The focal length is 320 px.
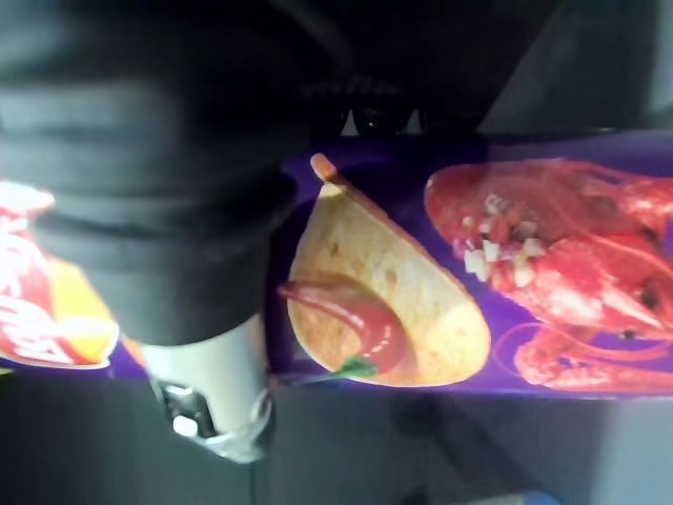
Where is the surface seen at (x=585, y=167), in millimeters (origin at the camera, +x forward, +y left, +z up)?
(71, -57, 22)

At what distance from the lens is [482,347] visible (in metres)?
0.076

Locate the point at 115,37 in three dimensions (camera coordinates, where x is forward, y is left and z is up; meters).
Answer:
(0.038, 0.026, 0.028)

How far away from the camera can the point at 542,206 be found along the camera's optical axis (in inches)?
2.75

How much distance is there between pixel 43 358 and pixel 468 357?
11.3 centimetres

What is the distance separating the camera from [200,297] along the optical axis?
0.060m

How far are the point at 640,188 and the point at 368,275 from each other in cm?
6.1

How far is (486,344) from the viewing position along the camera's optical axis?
0.249 ft

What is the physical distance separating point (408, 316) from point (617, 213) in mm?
49

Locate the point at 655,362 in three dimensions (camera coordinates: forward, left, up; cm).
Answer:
(7.2, -7.5, -2.3)

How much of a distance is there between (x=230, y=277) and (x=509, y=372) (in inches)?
2.70

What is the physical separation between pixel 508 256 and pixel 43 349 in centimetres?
12.1

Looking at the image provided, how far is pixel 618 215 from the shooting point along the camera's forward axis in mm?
68

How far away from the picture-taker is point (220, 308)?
63 mm

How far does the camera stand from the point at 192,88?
44 mm

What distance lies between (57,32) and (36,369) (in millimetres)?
93

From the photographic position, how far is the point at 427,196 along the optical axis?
7.3 cm

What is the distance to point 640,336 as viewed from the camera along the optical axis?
0.070m
